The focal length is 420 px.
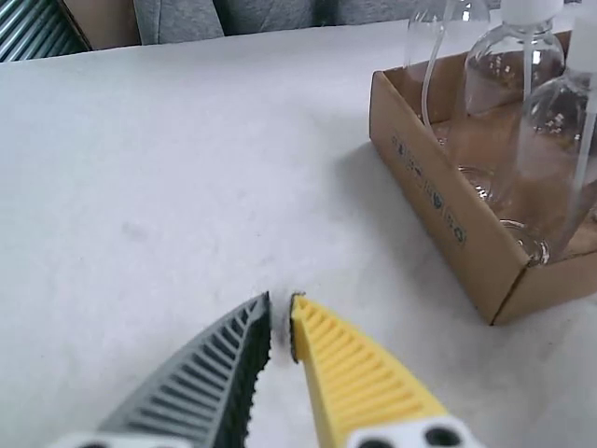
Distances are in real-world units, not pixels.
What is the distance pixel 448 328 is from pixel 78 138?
0.992 ft

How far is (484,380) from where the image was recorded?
185 millimetres

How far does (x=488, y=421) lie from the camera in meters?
0.174

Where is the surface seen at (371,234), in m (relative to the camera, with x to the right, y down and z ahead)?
(0.042, 0.006, 0.245)

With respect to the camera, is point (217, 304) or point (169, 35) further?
point (169, 35)

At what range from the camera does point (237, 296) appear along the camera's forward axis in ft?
0.750

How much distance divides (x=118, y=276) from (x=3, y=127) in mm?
218

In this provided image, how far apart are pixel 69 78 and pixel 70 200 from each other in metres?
0.180

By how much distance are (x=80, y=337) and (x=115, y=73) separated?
0.926ft

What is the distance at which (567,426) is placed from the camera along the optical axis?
17.0 centimetres

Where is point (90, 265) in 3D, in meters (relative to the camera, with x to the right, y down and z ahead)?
(-0.122, 0.024, 0.246)

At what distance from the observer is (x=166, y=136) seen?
327 mm

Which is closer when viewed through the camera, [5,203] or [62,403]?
[62,403]

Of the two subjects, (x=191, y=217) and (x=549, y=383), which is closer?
(x=549, y=383)

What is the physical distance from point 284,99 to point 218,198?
0.120 metres

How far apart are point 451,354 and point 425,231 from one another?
0.079 m

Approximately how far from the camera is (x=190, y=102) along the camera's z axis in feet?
1.176

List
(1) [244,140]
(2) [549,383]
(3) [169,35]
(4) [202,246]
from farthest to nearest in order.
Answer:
(3) [169,35] → (1) [244,140] → (4) [202,246] → (2) [549,383]

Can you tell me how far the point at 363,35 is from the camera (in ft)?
1.367

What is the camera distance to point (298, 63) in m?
0.389

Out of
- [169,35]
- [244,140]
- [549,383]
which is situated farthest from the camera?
[169,35]

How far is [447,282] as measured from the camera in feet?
0.724

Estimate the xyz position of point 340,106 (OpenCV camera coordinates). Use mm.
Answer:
(32, -93, 336)
